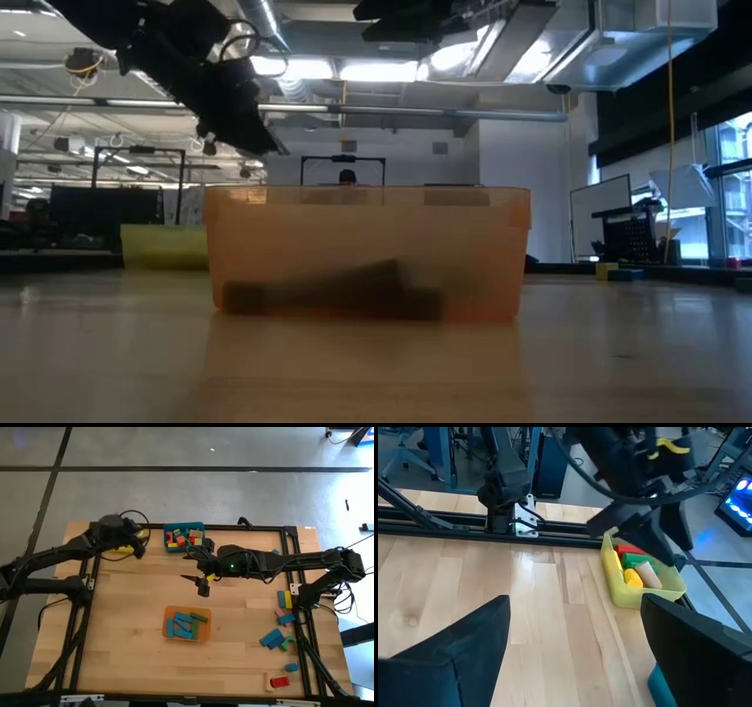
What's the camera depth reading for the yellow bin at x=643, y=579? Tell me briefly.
Estimated at 0.52 meters.
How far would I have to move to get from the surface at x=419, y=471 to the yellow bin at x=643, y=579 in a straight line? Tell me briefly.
Somewhere around 2.33 meters.
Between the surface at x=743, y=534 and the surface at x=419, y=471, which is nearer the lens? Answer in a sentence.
That's the surface at x=419, y=471.
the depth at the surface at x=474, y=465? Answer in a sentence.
That's 2.30 meters.
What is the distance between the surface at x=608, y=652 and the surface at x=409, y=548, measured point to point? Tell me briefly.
Just about 0.43 meters.
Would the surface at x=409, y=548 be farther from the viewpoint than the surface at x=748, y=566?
No.
